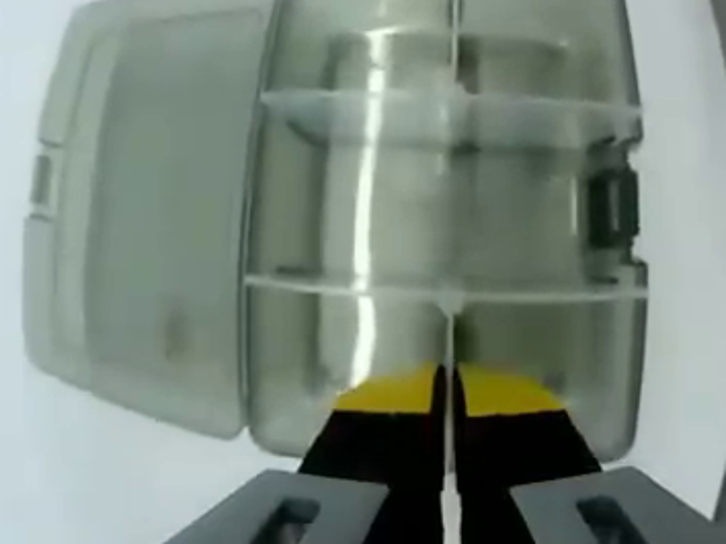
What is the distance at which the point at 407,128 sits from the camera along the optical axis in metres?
0.142

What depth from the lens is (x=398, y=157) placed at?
0.163m

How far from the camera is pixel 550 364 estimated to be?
0.511ft

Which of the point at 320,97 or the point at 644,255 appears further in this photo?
the point at 644,255

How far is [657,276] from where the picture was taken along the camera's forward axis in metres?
0.149

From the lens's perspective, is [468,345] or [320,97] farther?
[468,345]

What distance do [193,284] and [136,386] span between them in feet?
0.158

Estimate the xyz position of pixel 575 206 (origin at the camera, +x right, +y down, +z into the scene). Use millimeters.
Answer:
(81, -23, 152)

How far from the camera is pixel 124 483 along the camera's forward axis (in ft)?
0.637

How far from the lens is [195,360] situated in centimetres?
14.9

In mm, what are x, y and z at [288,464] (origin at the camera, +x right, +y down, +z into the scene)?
(-35, 85, 176)

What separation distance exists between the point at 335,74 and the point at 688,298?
0.582 ft

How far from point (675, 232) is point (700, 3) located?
12.3 cm

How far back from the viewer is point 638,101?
105mm

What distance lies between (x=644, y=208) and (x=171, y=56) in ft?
0.707

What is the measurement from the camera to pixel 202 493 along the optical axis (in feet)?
0.607

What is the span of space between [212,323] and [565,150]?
14.7 centimetres

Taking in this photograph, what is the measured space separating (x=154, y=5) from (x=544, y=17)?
16.1cm

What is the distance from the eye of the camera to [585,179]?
147mm

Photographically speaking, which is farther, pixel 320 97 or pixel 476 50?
pixel 476 50

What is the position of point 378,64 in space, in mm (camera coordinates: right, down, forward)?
(5, -83, 163)
